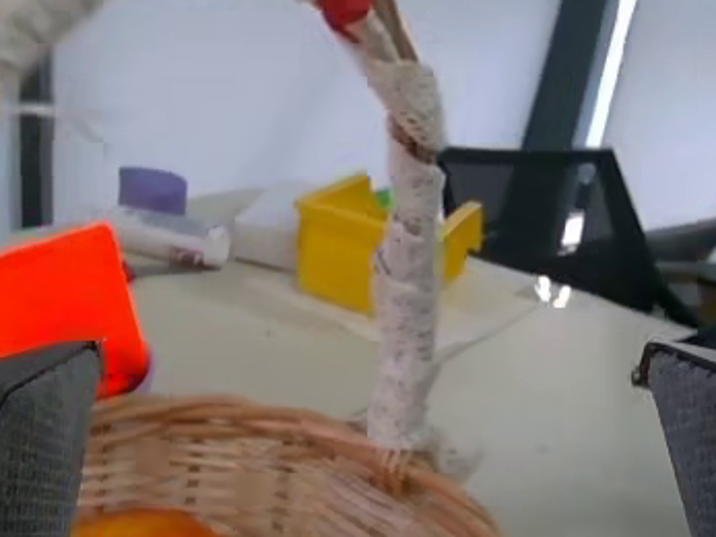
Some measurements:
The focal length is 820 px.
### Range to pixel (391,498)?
10.2 inches, roughly.

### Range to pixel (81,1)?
5.0 inches, roughly.

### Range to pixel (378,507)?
10.4 inches, roughly.

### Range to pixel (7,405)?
2.8 inches, roughly.

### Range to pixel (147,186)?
29.0 inches, roughly.

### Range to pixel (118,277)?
15.0 inches, roughly.

